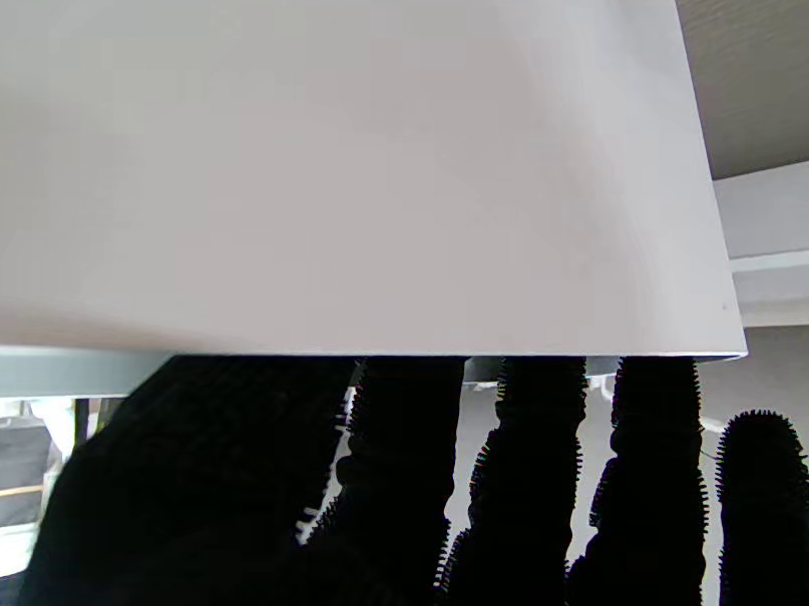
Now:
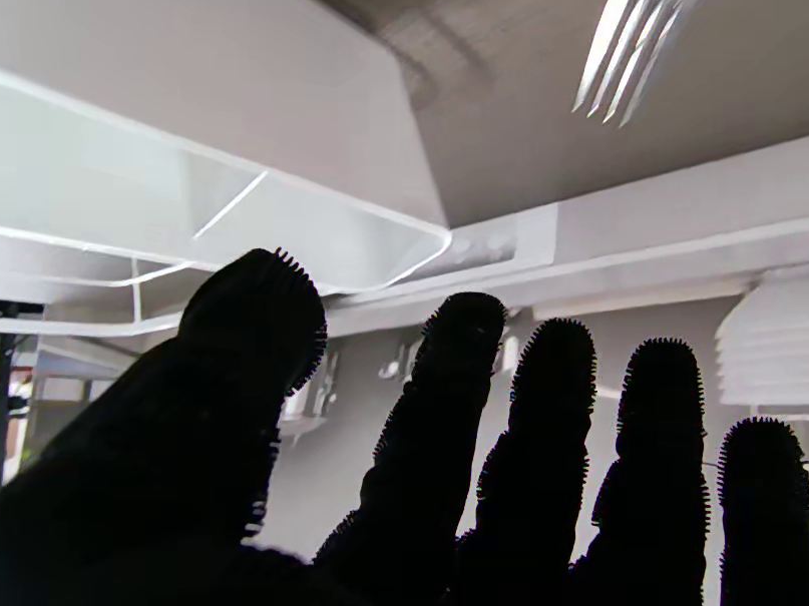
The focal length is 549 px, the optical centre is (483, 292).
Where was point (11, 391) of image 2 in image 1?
hidden
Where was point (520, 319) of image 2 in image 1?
hidden
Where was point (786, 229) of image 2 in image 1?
out of view
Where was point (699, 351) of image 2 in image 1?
out of view
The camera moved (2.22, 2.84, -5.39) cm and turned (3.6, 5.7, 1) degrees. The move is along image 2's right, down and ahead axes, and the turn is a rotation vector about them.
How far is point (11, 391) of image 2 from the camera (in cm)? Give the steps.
In image 1: hidden, so can't triangulate
Estimated depth ≈ 150.1 cm
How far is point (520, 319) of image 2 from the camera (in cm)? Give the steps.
In image 1: hidden, so can't triangulate
Estimated depth ≈ 45.9 cm
